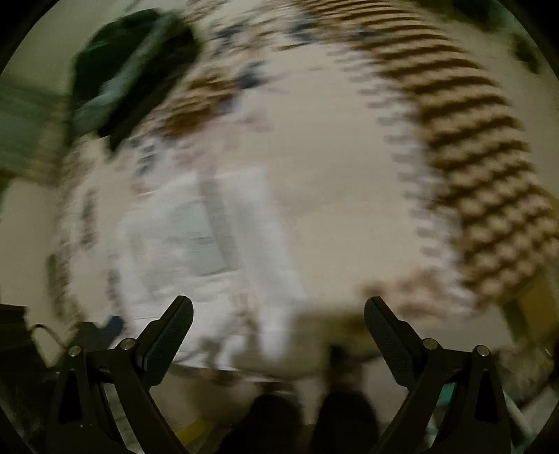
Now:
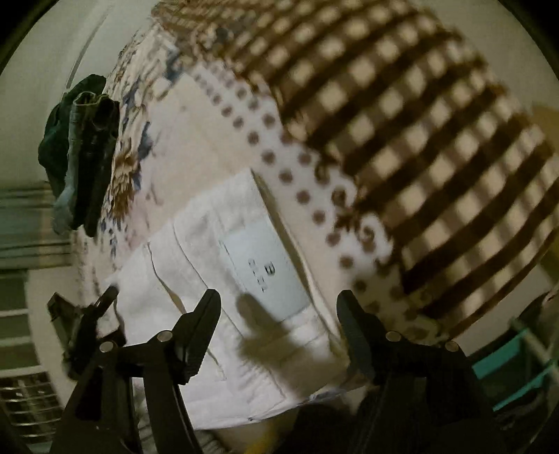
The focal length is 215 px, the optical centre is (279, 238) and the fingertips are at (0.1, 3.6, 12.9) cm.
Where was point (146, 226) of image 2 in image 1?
[226, 149]
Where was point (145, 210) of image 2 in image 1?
[231, 133]
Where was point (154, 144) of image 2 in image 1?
[270, 80]
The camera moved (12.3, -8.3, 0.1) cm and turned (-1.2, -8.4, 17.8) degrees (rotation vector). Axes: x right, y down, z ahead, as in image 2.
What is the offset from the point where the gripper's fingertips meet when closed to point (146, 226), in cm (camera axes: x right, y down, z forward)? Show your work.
In image 1: (226, 149)
Lens distortion: too large to triangulate
Estimated depth: about 25.7 cm
Right of the camera: about -18.5 cm
Down from the camera: about -1.6 cm
Offset = (right, down, depth) - fingertips = (-18.5, -1.6, 25.7) - (0.1, 3.6, 12.9) = (-18.6, -5.2, 12.8) cm
Would the fingertips close on that exact spot? no
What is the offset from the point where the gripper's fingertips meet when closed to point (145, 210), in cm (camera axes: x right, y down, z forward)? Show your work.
In image 1: (231, 133)
Lens distortion: too large to triangulate
Estimated depth: about 25.8 cm
Right of the camera: about -19.0 cm
Down from the camera: about -3.9 cm
Offset = (right, down, depth) - fingertips = (-19.0, -3.9, 25.8) - (0.1, 3.6, 12.9) = (-19.1, -7.5, 12.9) cm
Would the fingertips close on that exact spot? no
